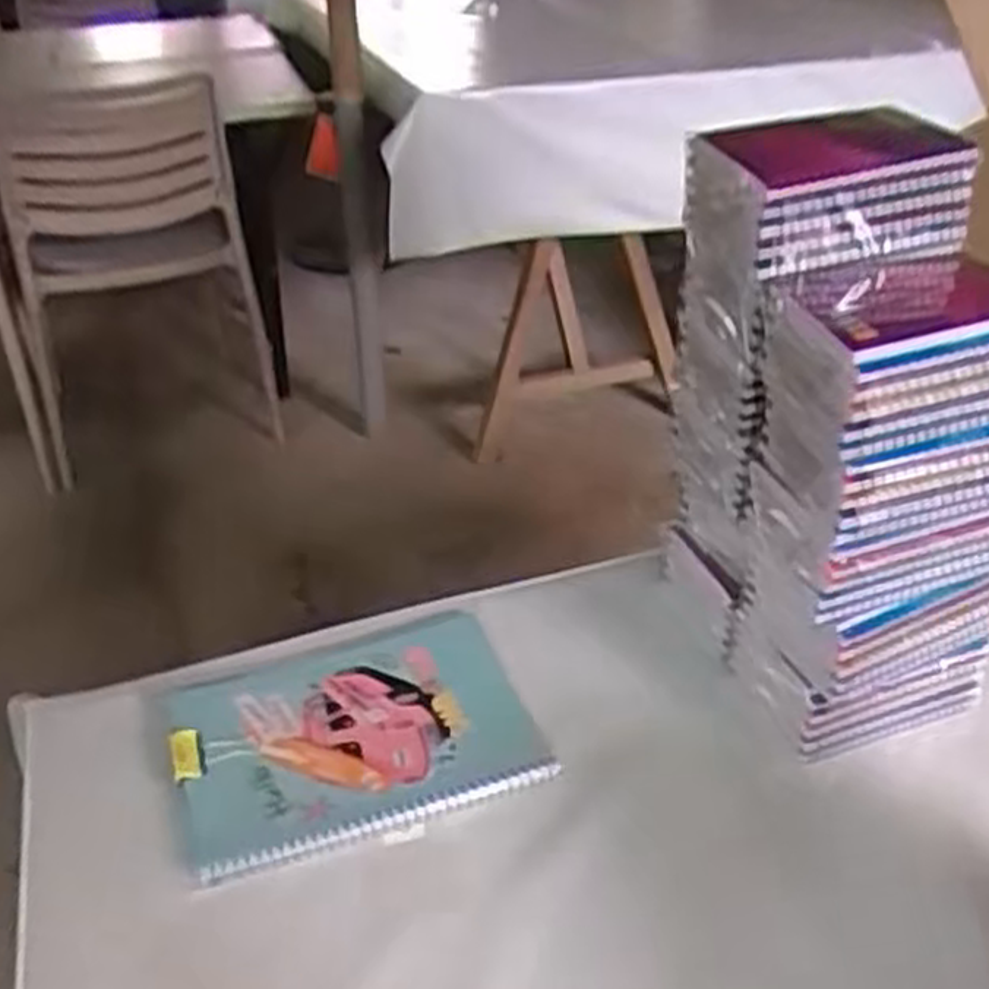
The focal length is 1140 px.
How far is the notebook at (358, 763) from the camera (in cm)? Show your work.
Edges: (174, 813), (527, 708)
Physical size ≈ 23.4 cm
Apparent size = √((527 − 174)² + (813 − 708)²) = 368 px
Distance = focal length × physical size ÷ apparent size = 1140 × 23.4 ÷ 368 = 72.5 cm
